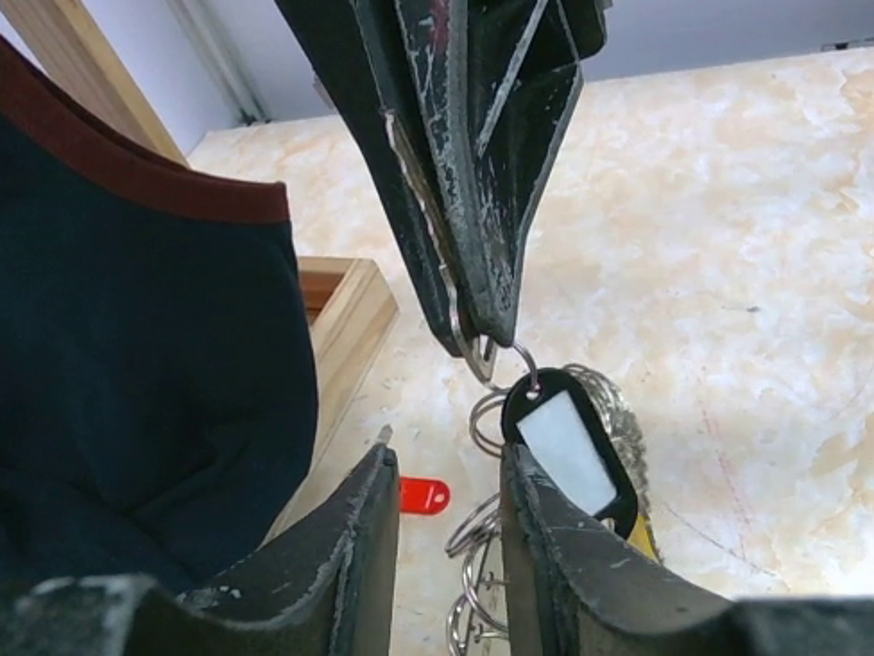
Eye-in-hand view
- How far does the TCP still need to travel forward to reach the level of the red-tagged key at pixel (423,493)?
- around 12.7 centimetres
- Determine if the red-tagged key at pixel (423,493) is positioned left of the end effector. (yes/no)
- yes
